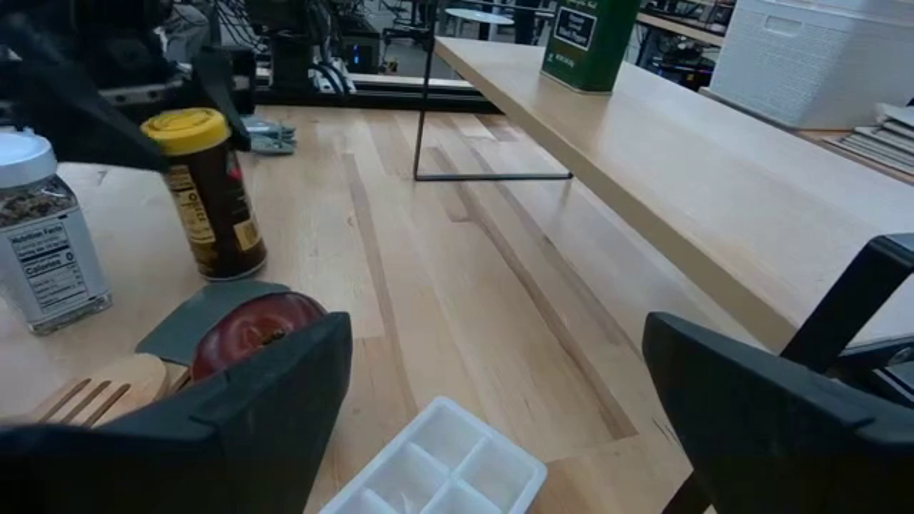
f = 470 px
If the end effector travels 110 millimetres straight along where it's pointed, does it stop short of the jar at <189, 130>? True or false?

true

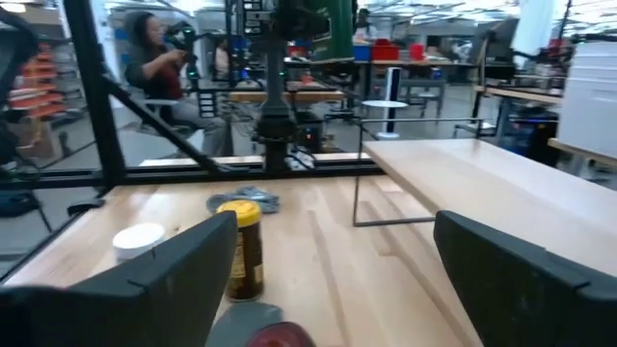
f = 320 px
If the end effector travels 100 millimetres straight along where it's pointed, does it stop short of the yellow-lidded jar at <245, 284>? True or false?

true

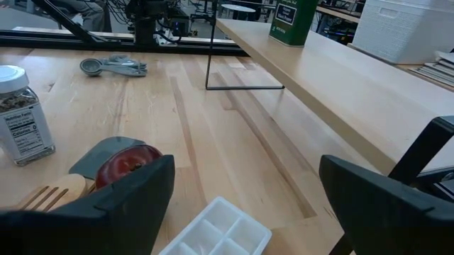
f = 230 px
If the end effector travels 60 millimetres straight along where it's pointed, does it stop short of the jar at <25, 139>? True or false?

true

